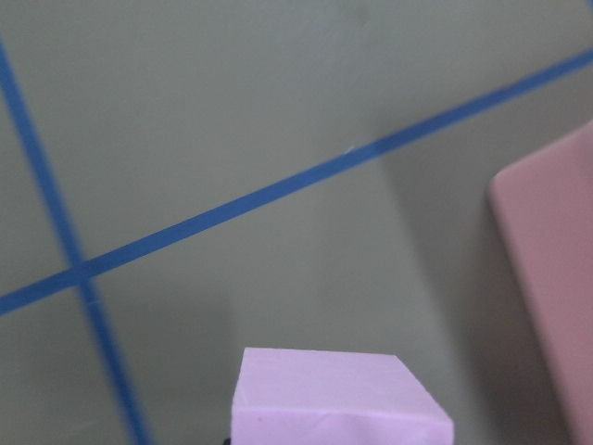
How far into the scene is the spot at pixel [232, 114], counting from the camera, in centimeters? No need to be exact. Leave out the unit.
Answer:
29
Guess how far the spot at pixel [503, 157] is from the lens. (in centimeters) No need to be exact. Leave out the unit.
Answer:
31
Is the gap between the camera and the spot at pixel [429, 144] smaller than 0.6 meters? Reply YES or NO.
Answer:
YES
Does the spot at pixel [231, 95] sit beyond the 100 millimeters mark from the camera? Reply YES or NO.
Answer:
YES
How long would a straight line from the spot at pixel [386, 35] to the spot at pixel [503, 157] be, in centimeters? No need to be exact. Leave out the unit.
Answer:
12
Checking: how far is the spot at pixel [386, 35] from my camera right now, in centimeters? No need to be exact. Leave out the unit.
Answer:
31
